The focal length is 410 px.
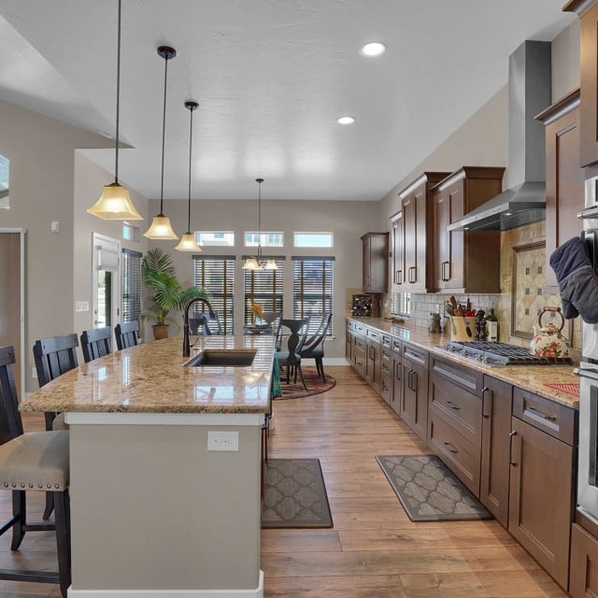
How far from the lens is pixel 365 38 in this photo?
274cm

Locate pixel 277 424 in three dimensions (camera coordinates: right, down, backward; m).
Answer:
(-0.22, 1.29, -4.22)

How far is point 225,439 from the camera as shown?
67.4 inches

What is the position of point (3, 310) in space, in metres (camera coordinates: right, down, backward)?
(-3.55, 0.14, -4.94)

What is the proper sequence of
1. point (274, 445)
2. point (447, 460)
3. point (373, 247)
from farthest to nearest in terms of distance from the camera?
point (373, 247)
point (274, 445)
point (447, 460)

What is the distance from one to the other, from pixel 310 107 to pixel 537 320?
2.64m

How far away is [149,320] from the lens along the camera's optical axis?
7414 mm

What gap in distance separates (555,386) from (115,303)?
5.83 metres

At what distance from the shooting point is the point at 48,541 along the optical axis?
2264mm

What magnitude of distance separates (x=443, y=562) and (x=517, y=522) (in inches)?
17.1

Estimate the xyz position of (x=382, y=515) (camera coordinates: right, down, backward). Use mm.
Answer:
(517, 1336, -2541)

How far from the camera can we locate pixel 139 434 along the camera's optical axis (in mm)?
1711

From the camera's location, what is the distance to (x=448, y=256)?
3.76 meters

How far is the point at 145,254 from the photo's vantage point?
7328 mm

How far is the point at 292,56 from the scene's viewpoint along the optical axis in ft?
9.75

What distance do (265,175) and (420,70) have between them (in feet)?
10.4

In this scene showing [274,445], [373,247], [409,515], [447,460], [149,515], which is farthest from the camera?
[373,247]

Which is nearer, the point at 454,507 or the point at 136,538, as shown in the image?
the point at 136,538

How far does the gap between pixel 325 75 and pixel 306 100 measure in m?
0.46

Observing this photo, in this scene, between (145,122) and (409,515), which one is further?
(145,122)

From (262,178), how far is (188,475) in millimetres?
5127

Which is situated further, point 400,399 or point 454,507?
point 400,399

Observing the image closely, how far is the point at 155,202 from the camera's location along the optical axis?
24.9ft
